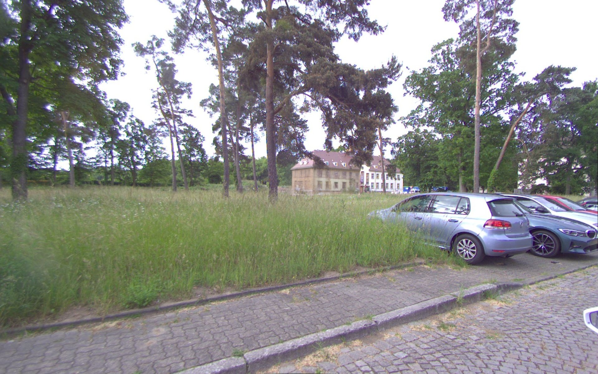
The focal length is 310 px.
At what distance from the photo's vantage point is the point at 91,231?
3981mm

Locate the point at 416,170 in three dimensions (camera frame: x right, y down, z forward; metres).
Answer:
(30.11, -4.69, 79.97)

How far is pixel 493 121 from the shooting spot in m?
50.0

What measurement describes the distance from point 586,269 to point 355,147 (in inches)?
287

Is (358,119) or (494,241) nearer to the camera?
(494,241)

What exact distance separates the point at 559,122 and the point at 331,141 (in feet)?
192

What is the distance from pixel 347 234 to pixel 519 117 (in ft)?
175

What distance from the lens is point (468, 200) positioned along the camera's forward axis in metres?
6.68

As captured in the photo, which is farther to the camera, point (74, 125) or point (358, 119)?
point (74, 125)

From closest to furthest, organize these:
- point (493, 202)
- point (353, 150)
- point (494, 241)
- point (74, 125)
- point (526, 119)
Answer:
point (494, 241) → point (493, 202) → point (353, 150) → point (74, 125) → point (526, 119)

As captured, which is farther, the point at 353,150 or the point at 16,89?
the point at 16,89

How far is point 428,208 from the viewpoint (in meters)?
7.38

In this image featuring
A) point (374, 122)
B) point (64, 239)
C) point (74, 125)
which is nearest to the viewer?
point (64, 239)

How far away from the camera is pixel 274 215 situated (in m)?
5.59

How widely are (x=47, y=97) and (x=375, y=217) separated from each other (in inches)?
803

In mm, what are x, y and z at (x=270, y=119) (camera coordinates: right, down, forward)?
(-1483, -3237, 14810)

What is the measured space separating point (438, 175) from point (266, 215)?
79972mm

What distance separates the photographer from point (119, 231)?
13.7 feet

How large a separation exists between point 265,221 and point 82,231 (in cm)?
282

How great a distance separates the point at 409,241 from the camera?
623 cm

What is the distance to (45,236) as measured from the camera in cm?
394

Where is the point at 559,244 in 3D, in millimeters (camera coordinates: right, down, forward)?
(6002, 1231, 7122)

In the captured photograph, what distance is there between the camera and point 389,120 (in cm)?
954
